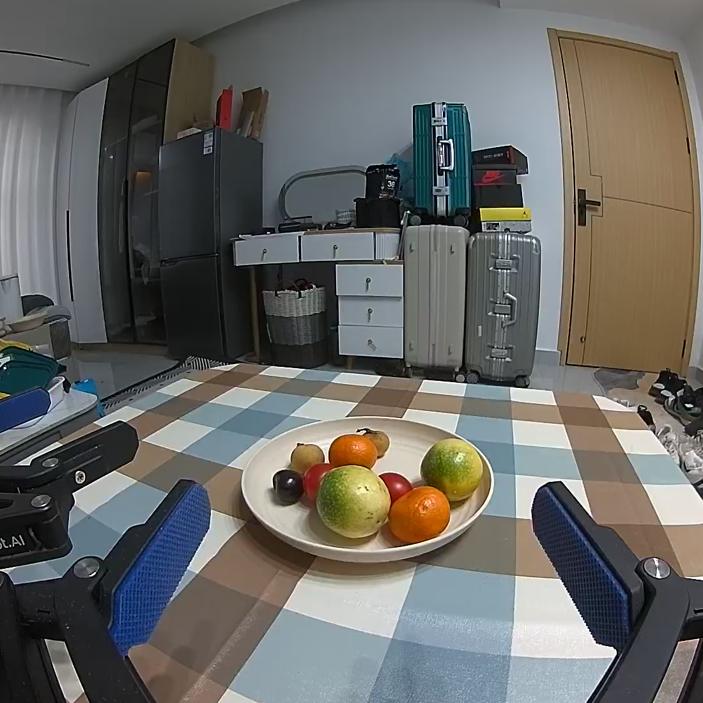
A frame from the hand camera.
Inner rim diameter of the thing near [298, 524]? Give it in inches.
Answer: 7.3in
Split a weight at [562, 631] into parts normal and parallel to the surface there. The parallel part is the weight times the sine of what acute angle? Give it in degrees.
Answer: 0 deg
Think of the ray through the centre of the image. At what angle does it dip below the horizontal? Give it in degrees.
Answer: 14 deg
